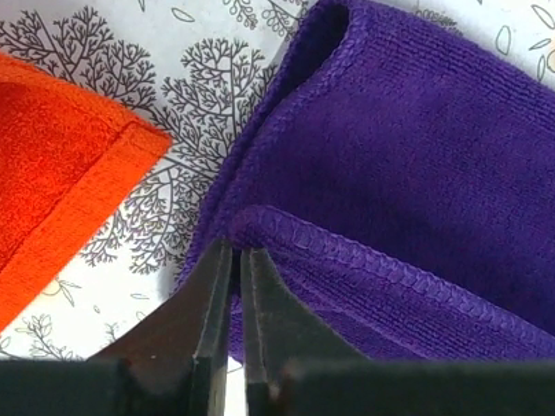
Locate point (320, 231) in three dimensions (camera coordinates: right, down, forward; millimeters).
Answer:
(11, 6, 160)

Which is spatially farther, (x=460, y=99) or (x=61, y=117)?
(x=460, y=99)

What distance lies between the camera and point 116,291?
7.42 inches

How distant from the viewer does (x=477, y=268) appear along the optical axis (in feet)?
0.70

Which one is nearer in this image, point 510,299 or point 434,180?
point 434,180

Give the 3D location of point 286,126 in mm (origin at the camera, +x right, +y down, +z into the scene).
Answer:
(2, -23, 169)

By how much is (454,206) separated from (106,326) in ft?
0.40

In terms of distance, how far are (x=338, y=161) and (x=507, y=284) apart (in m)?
0.08

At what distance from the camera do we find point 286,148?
0.17 m

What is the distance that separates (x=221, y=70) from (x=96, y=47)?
0.04 metres

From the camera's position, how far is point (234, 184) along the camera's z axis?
6.74 inches

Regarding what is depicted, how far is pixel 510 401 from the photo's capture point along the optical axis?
3.4 cm

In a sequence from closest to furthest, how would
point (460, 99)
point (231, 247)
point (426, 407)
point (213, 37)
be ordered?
1. point (426, 407)
2. point (231, 247)
3. point (213, 37)
4. point (460, 99)

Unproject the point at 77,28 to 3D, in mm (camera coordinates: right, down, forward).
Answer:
(-53, -47, 150)

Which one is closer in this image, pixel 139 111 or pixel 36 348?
pixel 139 111

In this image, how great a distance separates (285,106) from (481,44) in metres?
0.07

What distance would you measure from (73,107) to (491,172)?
0.435 ft

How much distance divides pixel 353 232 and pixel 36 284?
0.10 meters

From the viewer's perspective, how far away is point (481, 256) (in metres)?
0.21

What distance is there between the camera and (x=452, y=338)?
0.18 m

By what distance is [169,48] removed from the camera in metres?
0.16

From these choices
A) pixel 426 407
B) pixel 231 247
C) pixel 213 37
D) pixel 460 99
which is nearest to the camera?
pixel 426 407

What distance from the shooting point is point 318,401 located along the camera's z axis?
1.34 inches
